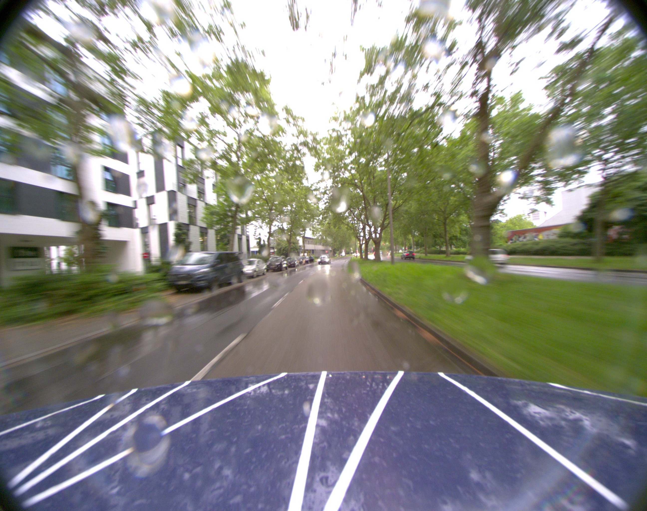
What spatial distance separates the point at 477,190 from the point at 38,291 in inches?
537

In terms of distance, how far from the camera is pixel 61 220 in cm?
1622

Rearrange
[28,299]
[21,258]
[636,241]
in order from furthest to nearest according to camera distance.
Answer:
[636,241] → [21,258] → [28,299]

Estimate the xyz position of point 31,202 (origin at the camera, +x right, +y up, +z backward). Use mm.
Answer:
(-18761, 3560, -14543)

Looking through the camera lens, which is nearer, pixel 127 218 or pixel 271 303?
pixel 271 303

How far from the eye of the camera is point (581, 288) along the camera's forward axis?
529 centimetres

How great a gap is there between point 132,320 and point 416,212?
36.7 meters

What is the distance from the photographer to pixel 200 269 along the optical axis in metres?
11.1

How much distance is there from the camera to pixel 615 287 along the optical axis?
584 cm

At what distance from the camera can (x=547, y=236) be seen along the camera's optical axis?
92.3 feet

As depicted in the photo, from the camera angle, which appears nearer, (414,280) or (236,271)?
(414,280)

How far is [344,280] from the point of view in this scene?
495 inches

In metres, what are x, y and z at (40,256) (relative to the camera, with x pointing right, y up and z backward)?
(-21.00, 0.08, -16.76)

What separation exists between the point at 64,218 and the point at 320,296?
20508mm

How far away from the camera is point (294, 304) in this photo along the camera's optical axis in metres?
7.87

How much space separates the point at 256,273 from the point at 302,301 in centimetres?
1012

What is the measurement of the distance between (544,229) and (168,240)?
172 ft

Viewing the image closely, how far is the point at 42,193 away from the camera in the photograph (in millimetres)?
15109

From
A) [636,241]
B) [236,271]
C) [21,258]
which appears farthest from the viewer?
[636,241]

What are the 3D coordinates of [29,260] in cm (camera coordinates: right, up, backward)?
(-2123, -17, -1631)

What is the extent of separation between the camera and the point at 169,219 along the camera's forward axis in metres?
27.3

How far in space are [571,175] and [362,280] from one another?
66.8 ft

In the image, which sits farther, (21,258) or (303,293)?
(21,258)
